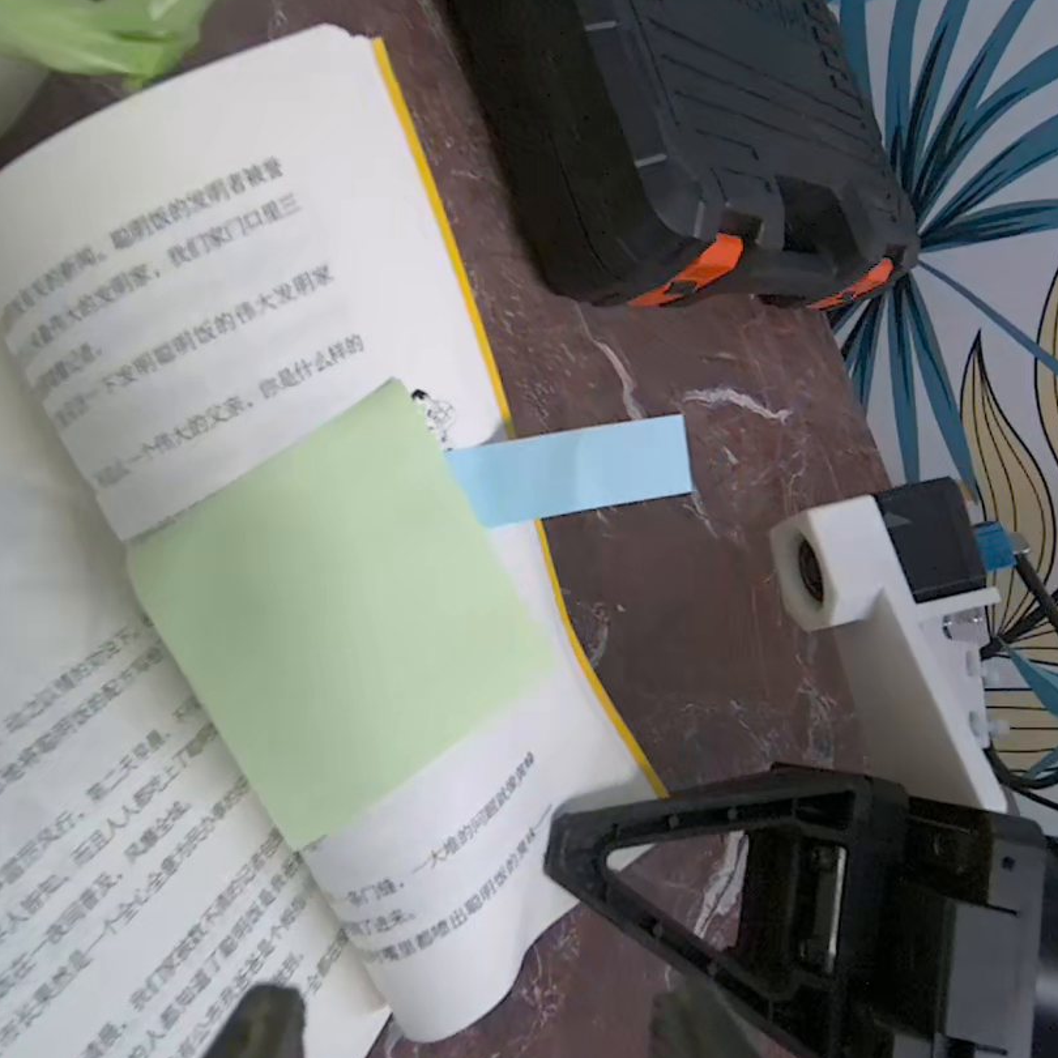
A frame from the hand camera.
Q: Distance of the pale green sticky note at (324, 589) relative to the light blue paper sticky note at (611, 464)? Roughly is fine.
A: Close to 3 in.
Q: Before the grasp: does the pale green sticky note at (324, 589) fit within a 5 in grip aperture?
A: yep
